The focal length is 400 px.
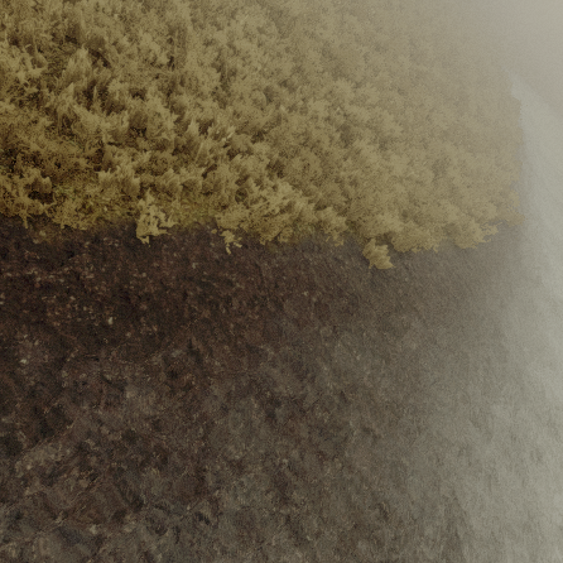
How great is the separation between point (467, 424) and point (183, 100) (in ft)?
22.9

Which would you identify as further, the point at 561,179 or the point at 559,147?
the point at 559,147

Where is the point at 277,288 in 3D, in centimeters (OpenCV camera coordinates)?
(-5, 10, 568)

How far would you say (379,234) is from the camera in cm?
776

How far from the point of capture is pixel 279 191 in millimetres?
5711

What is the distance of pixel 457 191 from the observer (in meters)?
11.0

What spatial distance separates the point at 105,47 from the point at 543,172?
22.9 meters

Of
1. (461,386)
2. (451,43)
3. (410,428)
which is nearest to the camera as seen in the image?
(410,428)

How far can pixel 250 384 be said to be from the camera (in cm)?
475

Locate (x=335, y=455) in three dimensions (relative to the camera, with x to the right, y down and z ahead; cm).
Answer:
(67, 216, 500)

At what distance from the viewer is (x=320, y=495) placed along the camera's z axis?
15.2 feet

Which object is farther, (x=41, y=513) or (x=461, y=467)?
(x=461, y=467)

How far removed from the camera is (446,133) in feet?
41.6

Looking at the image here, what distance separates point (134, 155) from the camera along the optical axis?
5.15 meters

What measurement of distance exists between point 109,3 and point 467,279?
880 cm

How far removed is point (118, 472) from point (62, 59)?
4992 millimetres

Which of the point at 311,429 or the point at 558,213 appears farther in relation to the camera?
the point at 558,213

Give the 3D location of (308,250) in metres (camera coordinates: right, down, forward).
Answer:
(0.44, -0.49, 6.45)

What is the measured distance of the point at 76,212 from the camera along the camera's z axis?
4.11 metres

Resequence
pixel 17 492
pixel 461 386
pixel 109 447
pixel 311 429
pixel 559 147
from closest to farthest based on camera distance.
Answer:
pixel 17 492, pixel 109 447, pixel 311 429, pixel 461 386, pixel 559 147

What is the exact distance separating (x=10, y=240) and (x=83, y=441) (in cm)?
200

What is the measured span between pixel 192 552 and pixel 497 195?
41.4ft

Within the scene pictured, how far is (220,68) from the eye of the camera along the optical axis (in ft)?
23.4
